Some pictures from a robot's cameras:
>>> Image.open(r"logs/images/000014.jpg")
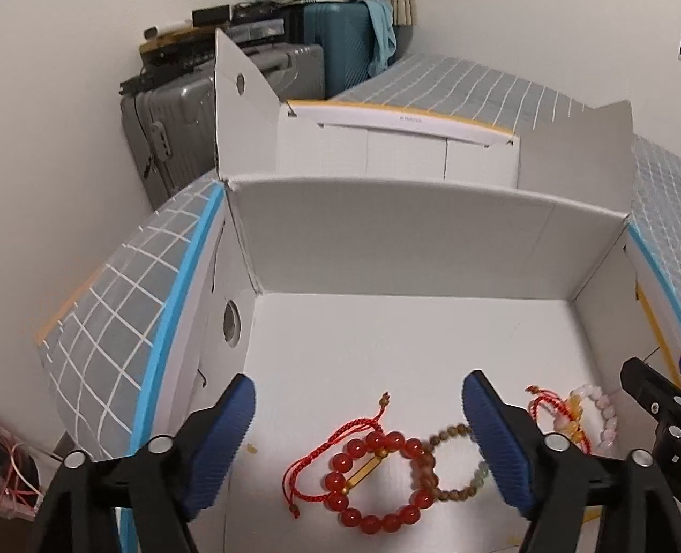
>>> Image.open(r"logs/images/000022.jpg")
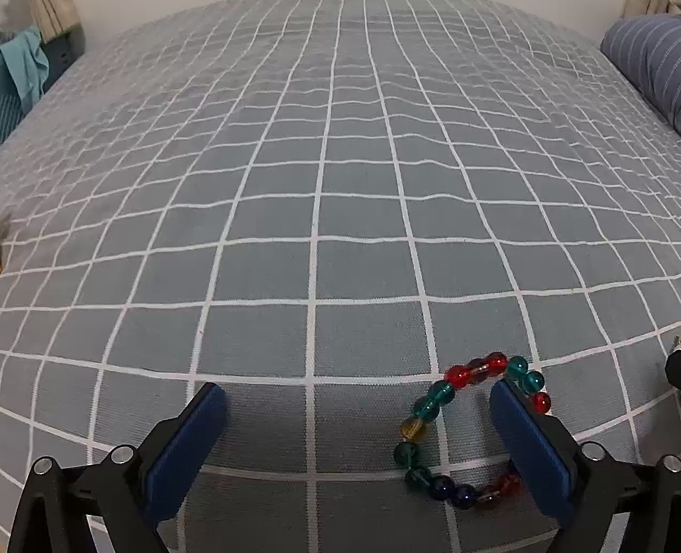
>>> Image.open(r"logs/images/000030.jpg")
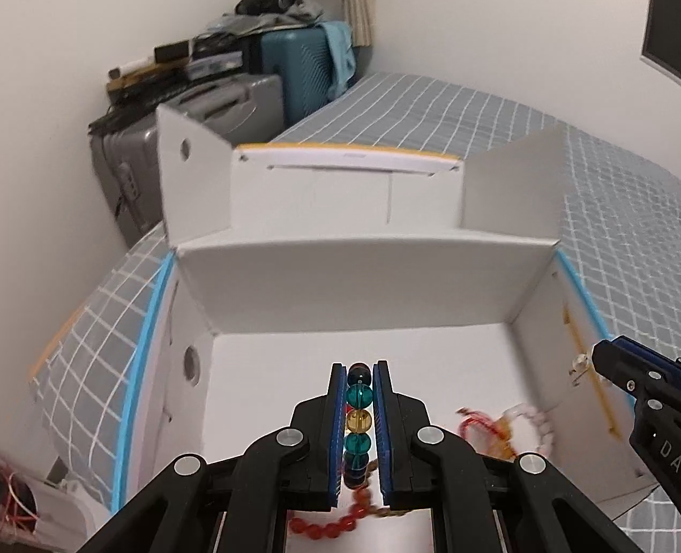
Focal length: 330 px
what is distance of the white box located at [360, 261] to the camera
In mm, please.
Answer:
255
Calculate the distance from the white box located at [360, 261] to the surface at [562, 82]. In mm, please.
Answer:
1123
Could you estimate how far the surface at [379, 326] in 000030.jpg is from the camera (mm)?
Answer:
321
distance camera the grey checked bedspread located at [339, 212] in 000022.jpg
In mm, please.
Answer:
179
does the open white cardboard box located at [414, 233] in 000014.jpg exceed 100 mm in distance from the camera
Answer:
yep
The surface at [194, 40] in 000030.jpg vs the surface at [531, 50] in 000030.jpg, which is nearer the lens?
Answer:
surface at [194, 40] in 000030.jpg
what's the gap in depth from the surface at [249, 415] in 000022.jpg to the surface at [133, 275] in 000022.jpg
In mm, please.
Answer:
44
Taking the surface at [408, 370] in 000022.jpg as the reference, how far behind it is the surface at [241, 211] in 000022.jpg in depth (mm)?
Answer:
59
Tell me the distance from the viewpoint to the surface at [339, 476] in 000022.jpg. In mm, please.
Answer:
99
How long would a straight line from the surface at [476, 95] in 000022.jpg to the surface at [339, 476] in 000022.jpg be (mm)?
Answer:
375
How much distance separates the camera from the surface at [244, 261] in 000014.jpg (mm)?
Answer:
250
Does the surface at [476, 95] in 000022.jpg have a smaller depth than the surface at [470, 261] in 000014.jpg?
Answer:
nope
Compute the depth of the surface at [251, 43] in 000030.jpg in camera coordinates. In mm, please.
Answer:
692
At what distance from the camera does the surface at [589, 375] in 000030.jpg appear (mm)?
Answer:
202
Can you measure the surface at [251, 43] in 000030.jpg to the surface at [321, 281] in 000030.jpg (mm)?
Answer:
788
